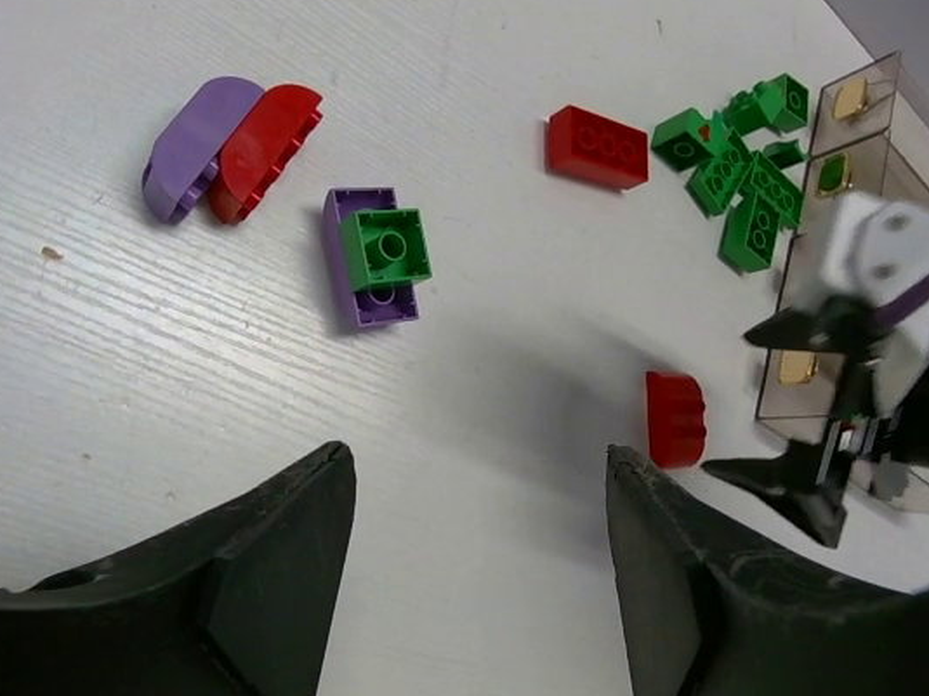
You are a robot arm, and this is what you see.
### is the square green brick located at (x=382, y=238) right of your jaws? Format: JSON
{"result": false}

### Horizontally in the image, is the square green brick located at (x=382, y=238) on the left or the right of the red lego located at (x=594, y=150)? Format: JSON
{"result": "left"}

